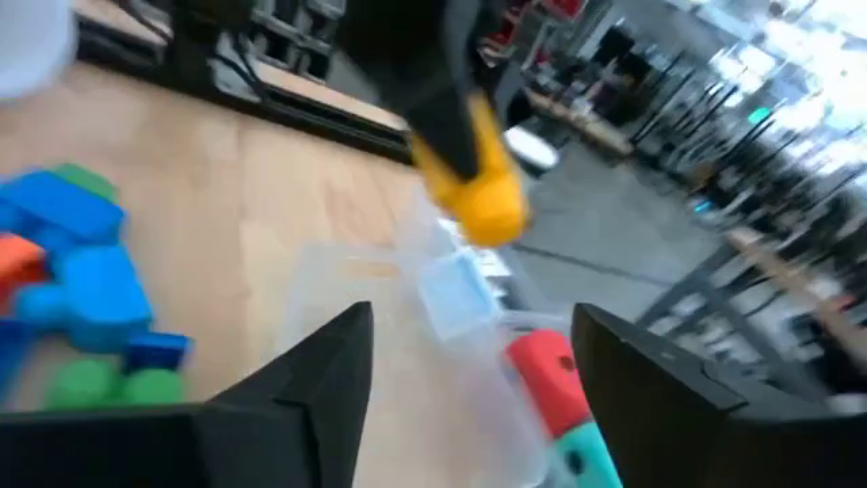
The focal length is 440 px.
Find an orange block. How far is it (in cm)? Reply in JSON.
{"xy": [22, 255], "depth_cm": 24.9}
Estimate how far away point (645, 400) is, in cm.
7.6
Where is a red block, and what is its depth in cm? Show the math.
Location: (539, 354)
Edge pixels: (530, 333), (579, 424)
Size in pixels = √((579 - 530)² + (424 - 333)²) = 103 px
Actual size ≈ 8.0 cm
Depth = focal length × actual size / size in pixels = 440 × 8.0 / 103 = 34.2 cm
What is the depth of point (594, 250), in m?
3.358
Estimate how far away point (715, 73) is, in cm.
470.3
